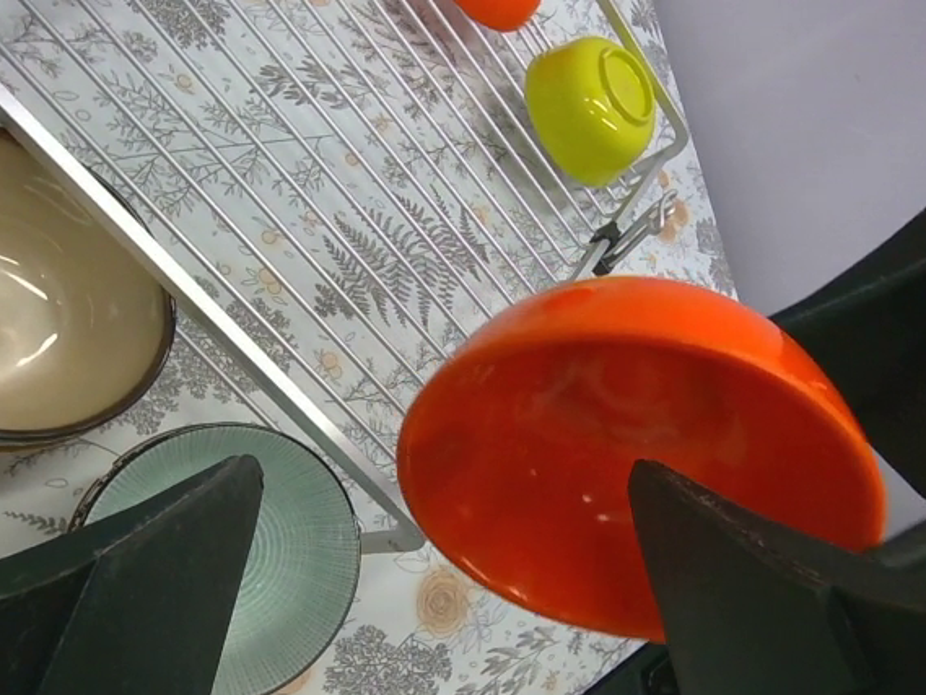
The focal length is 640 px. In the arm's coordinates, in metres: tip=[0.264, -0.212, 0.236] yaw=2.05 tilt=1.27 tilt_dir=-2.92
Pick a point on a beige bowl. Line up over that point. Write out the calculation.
Beige bowl: at (56, 321)
Spot straight below the gripper: (408, 481)
Offset right in the picture ≈ -0.068 m
Offset up in the picture ≈ 0.078 m
Picture right, in the arm's axes = (cos(yaw), sin(yaw)) = (cos(2.05), sin(2.05)) = (-0.461, 0.887)
Picture up, in the arm's axes = (-sin(yaw), cos(yaw)) = (-0.887, -0.461)
Move = offset right * picture right + offset up * picture up = -0.068 * (-0.461, 0.887) + 0.078 * (-0.887, -0.461) = (-0.038, -0.096) m
New position = tip + move = (0.264, -0.212) + (-0.038, -0.096) = (0.226, -0.308) m
Length of the move = sqrt((-0.038)^2 + (-0.096)^2) = 0.103 m
Already lined up (within 0.02 m)? 0.103 >= 0.02, so no
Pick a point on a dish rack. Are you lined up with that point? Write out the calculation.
Dish rack: at (240, 134)
Spot straight below the gripper: (408, 481)
Offset right in the picture ≈ 0.007 m (measured parallel to the ground, though from here the point appears left of the landing spot)
Offset up in the picture ≈ 0.228 m
Picture right, in the arm's axes = (cos(yaw), sin(yaw)) = (cos(2.05), sin(2.05)) = (-0.461, 0.887)
Picture up, in the arm's axes = (-sin(yaw), cos(yaw)) = (-0.887, -0.461)
Move = offset right * picture right + offset up * picture up = 0.007 * (-0.461, 0.887) + 0.228 * (-0.887, -0.461) = (-0.205, -0.099) m
New position = tip + move = (0.264, -0.212) + (-0.205, -0.099) = (0.059, -0.311) m
Length of the move = sqrt((-0.205)^2 + (-0.099)^2) = 0.228 m
Lined up (within 0.02 m)? 0.228 >= 0.02, so no
